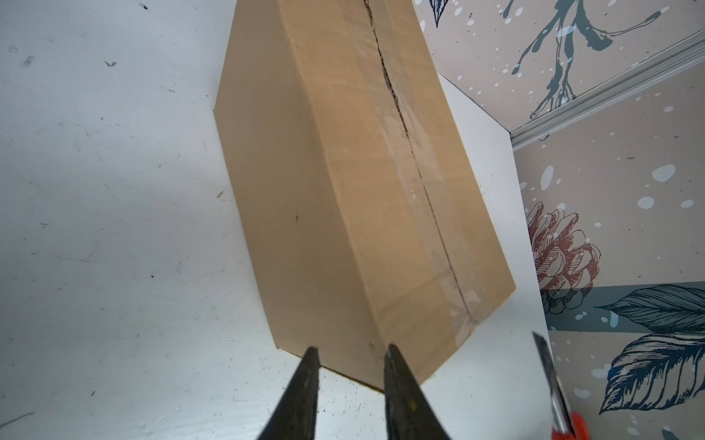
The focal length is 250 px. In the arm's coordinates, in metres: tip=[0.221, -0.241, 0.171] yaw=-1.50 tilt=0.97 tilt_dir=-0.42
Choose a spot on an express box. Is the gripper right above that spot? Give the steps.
Express box: pixel (343, 191)
Going straight down, the gripper lands at: (244, 331)
Offset right in the picture ≈ -0.001 m
Offset up in the picture ≈ 0.065 m
Picture right, in the arm's axes = (cos(yaw), sin(yaw)) = (cos(-1.50), sin(-1.50)) = (0.071, -0.997)
Picture up, in the arm's axes = (-sin(yaw), cos(yaw)) = (0.997, 0.071)
Move = offset right × picture right + offset up × picture up = -0.001 × (0.071, -0.997) + 0.065 × (0.997, 0.071) = (0.065, 0.006) m
Target = tip + move = (0.221, -0.241) + (0.065, 0.006) = (0.286, -0.235) m
Length of the move = √(0.065² + 0.006²) = 0.065 m
Lined up (within 0.02 m)? 0.065 ≥ 0.02, so no
